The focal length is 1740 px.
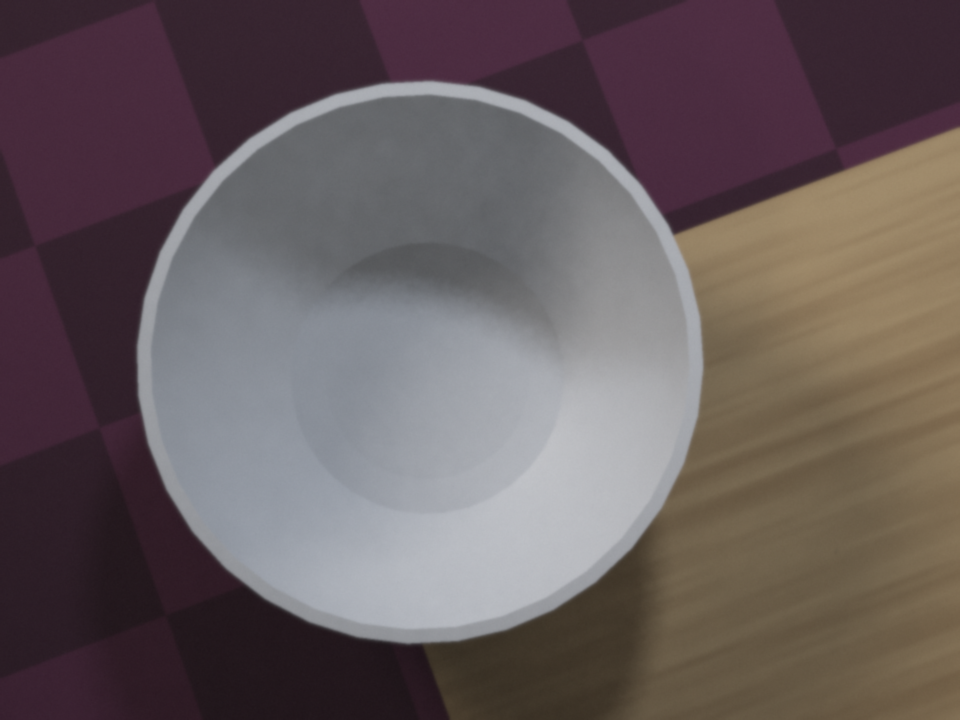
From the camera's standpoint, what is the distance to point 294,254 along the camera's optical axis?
1.356ft

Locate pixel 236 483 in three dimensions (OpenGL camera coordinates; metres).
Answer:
(-0.056, -0.028, -0.397)

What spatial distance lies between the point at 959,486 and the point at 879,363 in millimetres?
35

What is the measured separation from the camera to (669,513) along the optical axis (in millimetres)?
417

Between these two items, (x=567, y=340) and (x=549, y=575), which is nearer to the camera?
(x=549, y=575)

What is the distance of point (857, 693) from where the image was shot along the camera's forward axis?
16.18 inches

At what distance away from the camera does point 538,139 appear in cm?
39.2

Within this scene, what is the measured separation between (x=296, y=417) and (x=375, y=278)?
0.127ft

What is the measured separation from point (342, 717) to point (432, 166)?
0.434ft

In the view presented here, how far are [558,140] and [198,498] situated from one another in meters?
0.113

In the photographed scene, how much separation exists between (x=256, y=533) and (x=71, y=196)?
102mm

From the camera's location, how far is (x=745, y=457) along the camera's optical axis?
418 mm

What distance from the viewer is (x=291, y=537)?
39.7cm

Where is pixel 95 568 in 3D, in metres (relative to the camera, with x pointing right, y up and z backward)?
(-0.093, -0.050, -0.418)

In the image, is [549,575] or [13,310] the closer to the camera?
[549,575]

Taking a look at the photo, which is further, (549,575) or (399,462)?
(399,462)

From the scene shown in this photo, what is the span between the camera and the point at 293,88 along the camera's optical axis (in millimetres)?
432

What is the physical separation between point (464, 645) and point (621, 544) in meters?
0.060

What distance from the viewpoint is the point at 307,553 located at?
395mm

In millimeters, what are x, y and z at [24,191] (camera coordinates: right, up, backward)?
(-113, 42, -430)

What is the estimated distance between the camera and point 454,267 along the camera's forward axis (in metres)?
0.421
